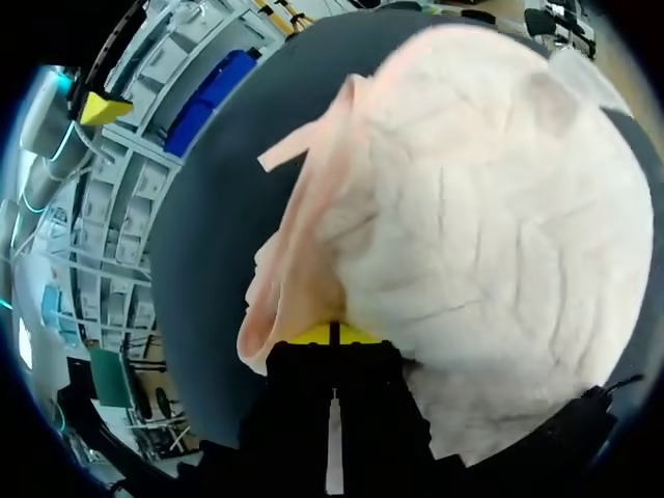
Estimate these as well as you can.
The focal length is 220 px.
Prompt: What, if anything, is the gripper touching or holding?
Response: The gripper's yellow tips appear to be at the edge of a pale pink and white cloth, touching or gripping it.

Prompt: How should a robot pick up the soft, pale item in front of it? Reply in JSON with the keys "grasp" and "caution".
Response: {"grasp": "pinch a raised fold or an edge between the fingers", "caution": "lift slowly so it doesn't snag or drag other things along"}

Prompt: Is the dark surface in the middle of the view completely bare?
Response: No, something is lying on it.

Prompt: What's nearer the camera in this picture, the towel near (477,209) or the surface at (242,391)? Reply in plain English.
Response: Closer: the towel near (477,209)

